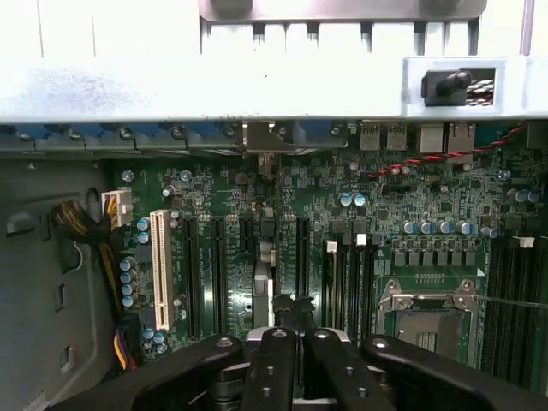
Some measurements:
Comparing how far the surface at (64, 125) and the surface at (322, 187) are from the camera, the farther is the surface at (322, 187).
Seen from the camera, the surface at (545, 139) lies at a depth of 214 millimeters.
Looking through the camera, the surface at (459, 128) is about 207 millimeters away.
The camera sees the surface at (131, 80) at a depth of 88 millimeters.
The estimated depth of the surface at (521, 341) from the camera is 255 millimeters.
The distance from the surface at (131, 80) to the surface at (322, 187) is 171 millimeters.
Along the camera's viewing axis, the surface at (150, 299) is 252 millimeters out.
